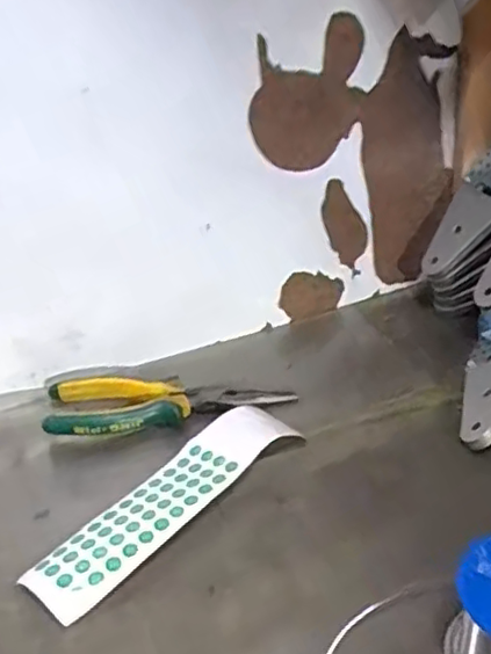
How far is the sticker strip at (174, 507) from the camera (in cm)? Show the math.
Opposite edges: (42, 603), (275, 417)
Physical size across the view ≈ 21.0 cm
Apparent size = √((275 - 42)² + (603 - 417)²) = 298 px
Focal length ≈ 700 px
Depth = focal length × physical size / apparent size = 700 × 21.0 / 298 = 49.3 cm
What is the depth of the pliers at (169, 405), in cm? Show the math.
Opposite edges: (50, 399), (298, 399)
Physical size across the view ≈ 20.2 cm
Apparent size = 298 - 50 = 248 px
Depth = focal length × physical size / apparent size = 700 × 20.2 / 248 = 57.0 cm
